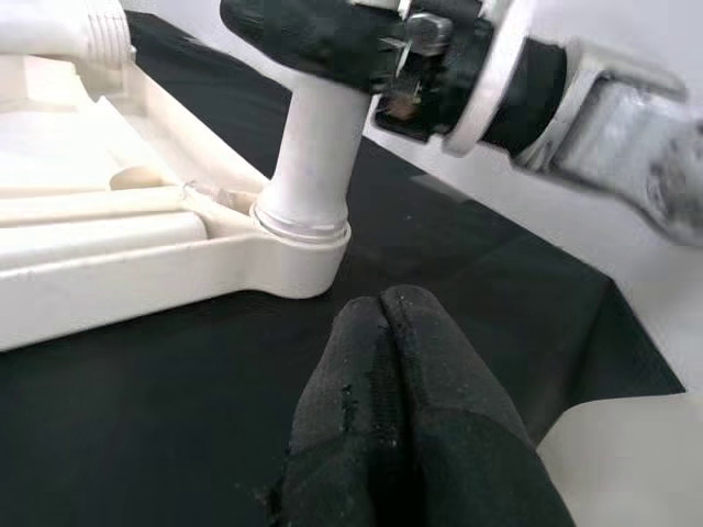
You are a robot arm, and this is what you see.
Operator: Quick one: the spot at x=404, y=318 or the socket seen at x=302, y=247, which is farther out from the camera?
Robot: socket seen at x=302, y=247
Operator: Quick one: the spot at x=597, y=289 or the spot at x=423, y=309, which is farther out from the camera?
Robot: spot at x=597, y=289
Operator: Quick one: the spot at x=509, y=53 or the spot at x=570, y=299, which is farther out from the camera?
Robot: spot at x=570, y=299
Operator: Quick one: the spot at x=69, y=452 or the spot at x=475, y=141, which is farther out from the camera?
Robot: spot at x=475, y=141
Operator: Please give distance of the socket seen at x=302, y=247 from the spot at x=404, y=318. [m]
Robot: 0.166
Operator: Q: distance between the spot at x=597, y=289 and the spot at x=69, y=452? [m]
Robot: 0.367
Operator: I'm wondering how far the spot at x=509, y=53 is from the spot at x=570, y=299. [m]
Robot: 0.226
